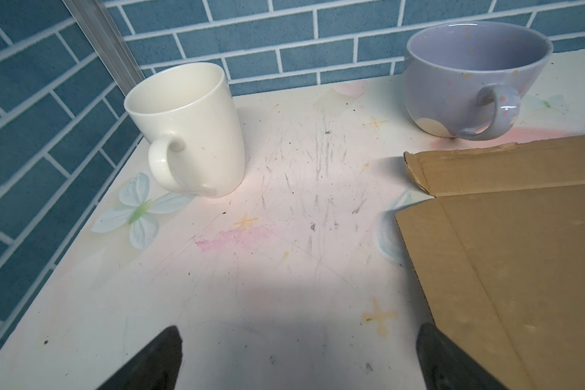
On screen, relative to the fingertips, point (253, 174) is higher.
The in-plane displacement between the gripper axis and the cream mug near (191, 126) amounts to 3.1 inches to the left and 2.0 inches up.
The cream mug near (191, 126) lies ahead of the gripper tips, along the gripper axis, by 4.9 inches.
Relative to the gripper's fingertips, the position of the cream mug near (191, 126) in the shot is higher.
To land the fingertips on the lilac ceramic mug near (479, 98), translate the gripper 6.3 inches to the right, 2.6 inches up and 6.0 inches forward.
